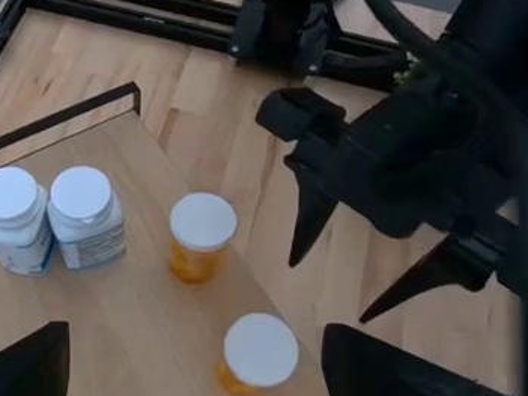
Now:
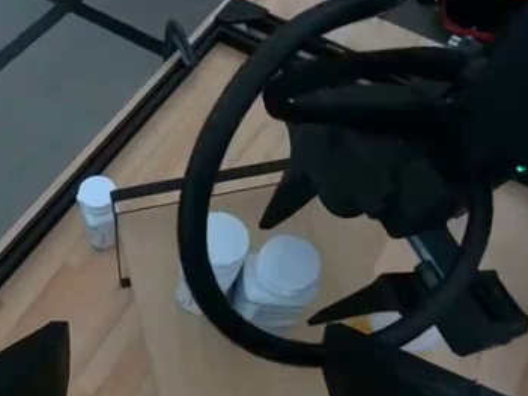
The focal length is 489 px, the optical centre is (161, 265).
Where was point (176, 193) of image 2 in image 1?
out of view
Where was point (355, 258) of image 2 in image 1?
[173, 181]
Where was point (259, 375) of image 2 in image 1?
[100, 314]
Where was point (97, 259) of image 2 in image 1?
out of view
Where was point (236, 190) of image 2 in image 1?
[46, 145]
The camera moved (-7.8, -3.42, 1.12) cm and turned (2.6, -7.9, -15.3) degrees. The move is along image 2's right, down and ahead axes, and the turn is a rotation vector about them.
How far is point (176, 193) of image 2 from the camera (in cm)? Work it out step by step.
Match in image 1: out of view, so can't triangulate
Depth by eye ≈ 40.0 cm
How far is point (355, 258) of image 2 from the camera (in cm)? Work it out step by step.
Match in image 1: (173, 181)
Lens distortion: small
Corrected for the turn = (173, 181) rotated by (-2.6, 7.9, 15.3) degrees = (259, 218)
Parallax in x = 259 - 355 = -96 px
Pixels from centre = 259 - 161 = 98 px
Depth = (focal length * move right - pixels from centre * move ahead) / parallax = (489 * (-7.8) - 98 * 1.12) / (-96) = (-3814.2 - 109.76) / (-96) = -3923.96 / (-96) = 40.9 cm
